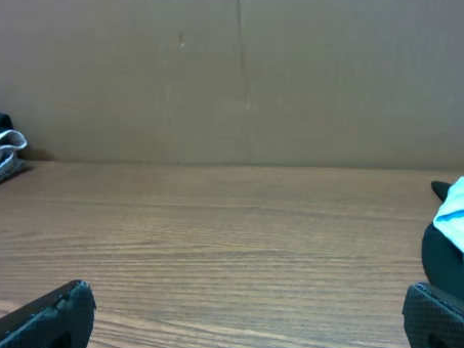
Measured from the fingertips, the black garment at x=443, y=257 is 35.0 centimetres away.
